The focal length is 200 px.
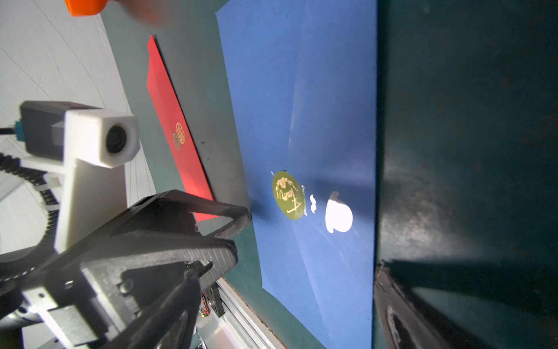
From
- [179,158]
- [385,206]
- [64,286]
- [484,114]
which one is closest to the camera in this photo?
[484,114]

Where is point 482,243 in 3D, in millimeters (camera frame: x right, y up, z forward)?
(66, -22, 64)

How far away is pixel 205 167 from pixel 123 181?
0.084 metres

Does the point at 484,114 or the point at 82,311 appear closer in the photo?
the point at 484,114

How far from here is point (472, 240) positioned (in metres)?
0.066

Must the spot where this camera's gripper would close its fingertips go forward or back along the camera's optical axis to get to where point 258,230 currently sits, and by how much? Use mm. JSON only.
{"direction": "forward", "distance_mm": 76}

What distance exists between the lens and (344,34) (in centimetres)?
7.8

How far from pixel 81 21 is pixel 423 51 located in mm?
694

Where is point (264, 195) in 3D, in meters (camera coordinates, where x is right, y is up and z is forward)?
(-0.014, -0.017, 0.151)

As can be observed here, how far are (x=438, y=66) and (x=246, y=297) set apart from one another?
26.5 centimetres

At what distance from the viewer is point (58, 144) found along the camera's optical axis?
11.7 centimetres

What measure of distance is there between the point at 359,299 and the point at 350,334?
1.23 inches

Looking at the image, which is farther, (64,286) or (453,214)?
(64,286)

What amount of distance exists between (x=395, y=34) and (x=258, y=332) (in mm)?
296

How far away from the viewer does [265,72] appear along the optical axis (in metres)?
0.116

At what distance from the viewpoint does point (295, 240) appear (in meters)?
0.137

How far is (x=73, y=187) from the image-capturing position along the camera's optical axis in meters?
0.114

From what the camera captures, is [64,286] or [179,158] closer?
[64,286]

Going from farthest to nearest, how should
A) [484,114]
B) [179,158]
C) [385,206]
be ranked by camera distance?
1. [179,158]
2. [385,206]
3. [484,114]

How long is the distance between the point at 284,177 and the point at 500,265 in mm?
99

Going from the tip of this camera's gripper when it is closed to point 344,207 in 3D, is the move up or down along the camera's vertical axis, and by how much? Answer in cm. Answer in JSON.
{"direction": "up", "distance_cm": 3.4}

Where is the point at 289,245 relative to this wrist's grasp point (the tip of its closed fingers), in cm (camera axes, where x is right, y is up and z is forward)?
(0.3, -0.1, 5.0)

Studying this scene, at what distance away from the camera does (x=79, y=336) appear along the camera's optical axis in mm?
113

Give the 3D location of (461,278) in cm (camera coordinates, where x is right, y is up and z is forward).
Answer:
(6.5, -3.7, 7.1)

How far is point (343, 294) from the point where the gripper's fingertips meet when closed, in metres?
0.045

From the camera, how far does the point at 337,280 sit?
0.118 metres

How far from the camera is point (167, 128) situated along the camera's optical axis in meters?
0.290
